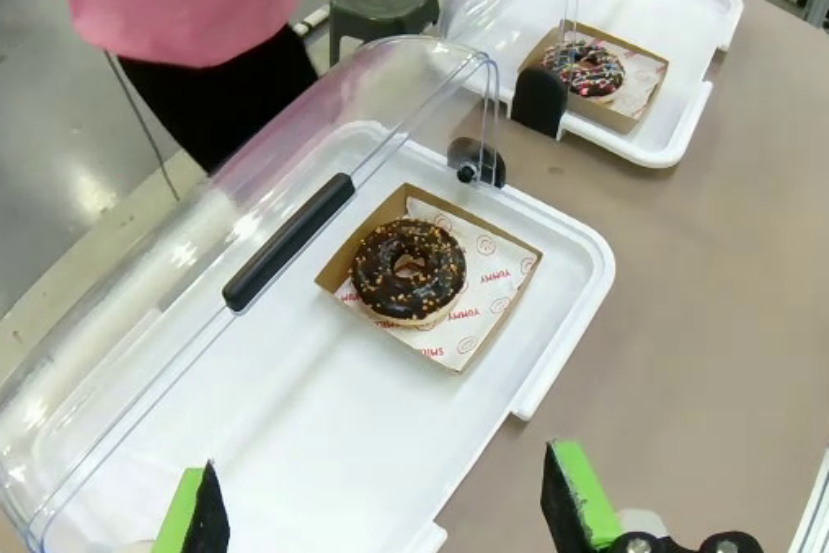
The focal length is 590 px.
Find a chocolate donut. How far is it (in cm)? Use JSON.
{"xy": [408, 263], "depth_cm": 48.2}
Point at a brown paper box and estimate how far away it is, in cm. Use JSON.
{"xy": [332, 278], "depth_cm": 48.3}
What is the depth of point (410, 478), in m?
0.416
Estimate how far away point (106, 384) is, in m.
0.279
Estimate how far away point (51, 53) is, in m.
2.435
